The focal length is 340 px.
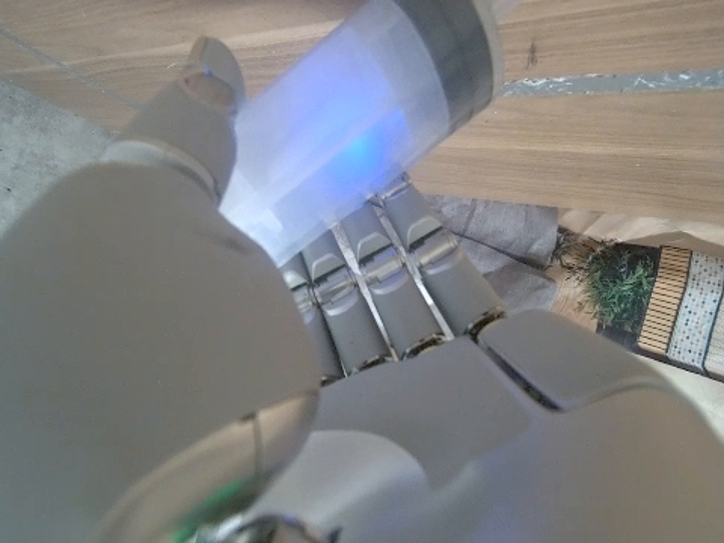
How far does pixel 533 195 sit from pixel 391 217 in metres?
0.390

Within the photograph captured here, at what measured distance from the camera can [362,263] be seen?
12.0 cm

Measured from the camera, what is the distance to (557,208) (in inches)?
18.19

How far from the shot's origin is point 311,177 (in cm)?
10.7

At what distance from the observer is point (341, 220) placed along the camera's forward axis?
0.408 ft

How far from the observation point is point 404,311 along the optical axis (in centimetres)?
11.1

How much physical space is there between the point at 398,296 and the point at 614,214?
0.455 m

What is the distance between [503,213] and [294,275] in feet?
1.466

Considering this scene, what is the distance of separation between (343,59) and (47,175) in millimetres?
758

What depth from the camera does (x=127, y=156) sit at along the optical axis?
0.068m

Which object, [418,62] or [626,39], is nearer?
[418,62]

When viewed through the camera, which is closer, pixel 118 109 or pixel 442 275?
pixel 442 275

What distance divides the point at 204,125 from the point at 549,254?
0.475m

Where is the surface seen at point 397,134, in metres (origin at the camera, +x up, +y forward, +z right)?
(0.038, 0.104, 0.011)

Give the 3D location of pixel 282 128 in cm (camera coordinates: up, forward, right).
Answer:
(4.1, 10.6, -2.4)

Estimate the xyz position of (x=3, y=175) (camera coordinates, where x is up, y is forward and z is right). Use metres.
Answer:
(0.144, 0.565, -0.588)

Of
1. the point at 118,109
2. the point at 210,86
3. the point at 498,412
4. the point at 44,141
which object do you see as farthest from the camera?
the point at 44,141

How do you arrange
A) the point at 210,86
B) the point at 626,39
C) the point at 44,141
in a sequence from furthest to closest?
the point at 44,141
the point at 626,39
the point at 210,86

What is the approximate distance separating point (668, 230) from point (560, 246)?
4.63 inches

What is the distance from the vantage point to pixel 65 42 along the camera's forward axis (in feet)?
1.211

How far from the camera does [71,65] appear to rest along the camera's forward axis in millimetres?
421

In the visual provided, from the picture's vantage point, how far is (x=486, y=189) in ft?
1.519

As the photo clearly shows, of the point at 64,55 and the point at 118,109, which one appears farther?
the point at 118,109
